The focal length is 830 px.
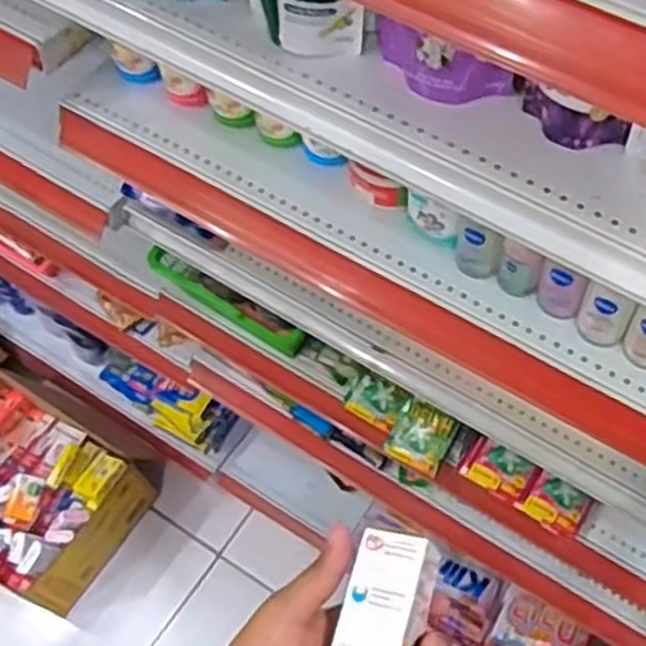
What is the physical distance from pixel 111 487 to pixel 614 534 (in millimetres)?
938

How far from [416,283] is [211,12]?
270 millimetres

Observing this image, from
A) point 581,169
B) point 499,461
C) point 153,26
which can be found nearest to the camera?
point 581,169

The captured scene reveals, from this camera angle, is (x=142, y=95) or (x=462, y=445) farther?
(x=462, y=445)

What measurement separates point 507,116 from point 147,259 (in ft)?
1.95

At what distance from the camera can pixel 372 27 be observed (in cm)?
63.3

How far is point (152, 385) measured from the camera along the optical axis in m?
1.65

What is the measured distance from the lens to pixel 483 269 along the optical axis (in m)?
0.69

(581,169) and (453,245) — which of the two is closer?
(581,169)

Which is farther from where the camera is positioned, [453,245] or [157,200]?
[157,200]

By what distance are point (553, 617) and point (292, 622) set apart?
3.296 feet

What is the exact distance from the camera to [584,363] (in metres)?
0.65

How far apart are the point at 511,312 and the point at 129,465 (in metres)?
1.03

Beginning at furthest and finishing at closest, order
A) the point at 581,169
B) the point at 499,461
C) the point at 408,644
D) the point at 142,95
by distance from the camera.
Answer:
the point at 499,461
the point at 142,95
the point at 581,169
the point at 408,644

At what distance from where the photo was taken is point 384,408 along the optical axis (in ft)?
3.30

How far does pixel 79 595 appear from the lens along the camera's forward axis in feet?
5.15

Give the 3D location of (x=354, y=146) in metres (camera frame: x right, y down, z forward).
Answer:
(0.024, -0.128, 0.608)

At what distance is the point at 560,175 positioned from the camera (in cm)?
55.3

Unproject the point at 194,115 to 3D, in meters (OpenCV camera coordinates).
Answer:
(-0.122, -0.201, 0.831)

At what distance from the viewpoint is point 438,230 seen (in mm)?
707

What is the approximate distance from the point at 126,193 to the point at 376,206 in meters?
0.36

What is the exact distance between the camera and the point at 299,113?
0.63 meters

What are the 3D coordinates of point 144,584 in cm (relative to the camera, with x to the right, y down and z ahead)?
(-34.0, 50.6, 163.3)
